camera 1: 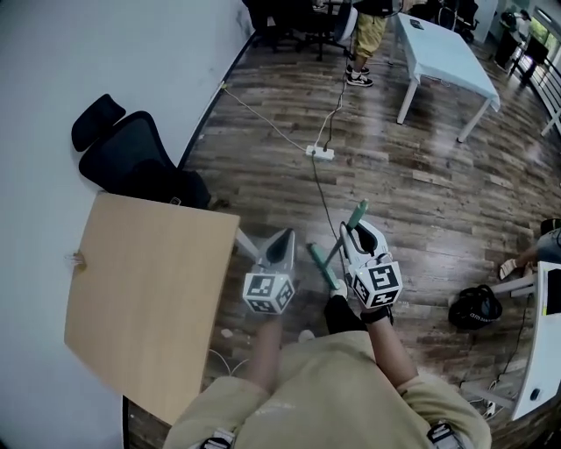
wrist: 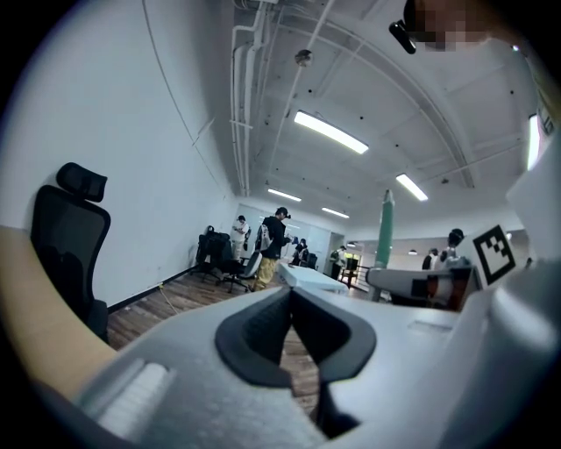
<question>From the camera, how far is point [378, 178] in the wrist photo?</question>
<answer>3.40 m</answer>
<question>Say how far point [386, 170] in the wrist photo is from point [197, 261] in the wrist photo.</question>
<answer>5.44 m</answer>
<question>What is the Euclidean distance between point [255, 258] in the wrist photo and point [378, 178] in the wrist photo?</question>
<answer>4.01 m</answer>
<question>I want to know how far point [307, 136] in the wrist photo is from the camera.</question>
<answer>2.81 m</answer>
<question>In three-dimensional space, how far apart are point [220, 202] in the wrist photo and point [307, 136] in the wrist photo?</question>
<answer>2.91 m</answer>
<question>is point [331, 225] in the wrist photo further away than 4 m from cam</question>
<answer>Yes</answer>
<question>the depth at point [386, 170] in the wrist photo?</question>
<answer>2.97 m</answer>
